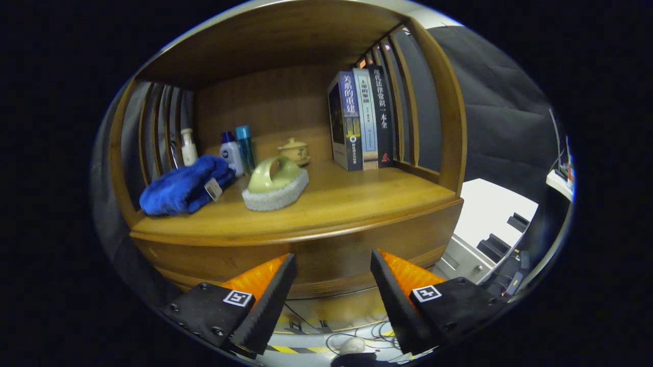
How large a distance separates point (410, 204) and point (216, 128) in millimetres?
568

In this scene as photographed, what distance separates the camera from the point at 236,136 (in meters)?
0.36

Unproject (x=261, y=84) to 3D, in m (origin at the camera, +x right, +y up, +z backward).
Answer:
(-0.211, 0.374, -0.383)

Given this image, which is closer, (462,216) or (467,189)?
(462,216)

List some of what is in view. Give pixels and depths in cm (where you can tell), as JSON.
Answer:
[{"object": "lidded ceramic cup", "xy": [295, 150], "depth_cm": 40.1}, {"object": "blue folded cloth", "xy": [181, 188]}, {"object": "white-and-blue bottle", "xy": [231, 156], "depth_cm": 37.4}, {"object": "pale green scrubbing brush", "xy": [275, 186], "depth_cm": 19.6}, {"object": "small white bottle", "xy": [189, 147]}, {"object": "floor", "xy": [322, 341]}]

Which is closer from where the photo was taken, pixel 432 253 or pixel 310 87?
pixel 432 253

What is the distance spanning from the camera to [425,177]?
246 millimetres

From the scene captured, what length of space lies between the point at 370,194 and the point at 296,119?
37.8cm

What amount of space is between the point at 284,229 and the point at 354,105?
0.29 meters

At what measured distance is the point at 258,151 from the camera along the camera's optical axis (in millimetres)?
470

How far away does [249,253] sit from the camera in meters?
0.14

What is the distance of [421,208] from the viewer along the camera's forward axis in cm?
17.0

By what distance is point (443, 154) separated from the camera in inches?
7.54

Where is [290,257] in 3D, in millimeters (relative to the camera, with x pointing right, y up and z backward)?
(-35, -68, -134)

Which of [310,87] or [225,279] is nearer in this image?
[225,279]

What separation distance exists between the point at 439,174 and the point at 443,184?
0.071 feet

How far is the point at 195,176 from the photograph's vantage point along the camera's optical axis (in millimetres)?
209

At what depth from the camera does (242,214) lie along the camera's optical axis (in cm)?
18.6
